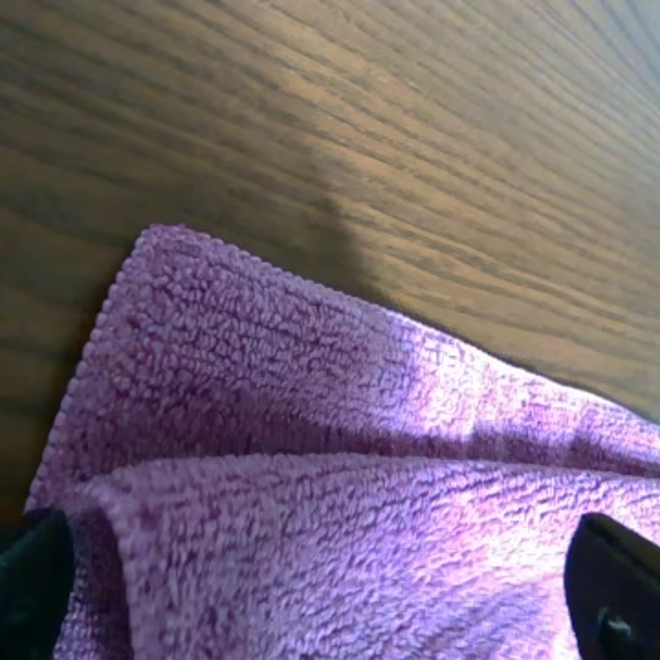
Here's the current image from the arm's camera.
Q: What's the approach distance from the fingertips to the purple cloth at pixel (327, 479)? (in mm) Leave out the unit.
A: 20
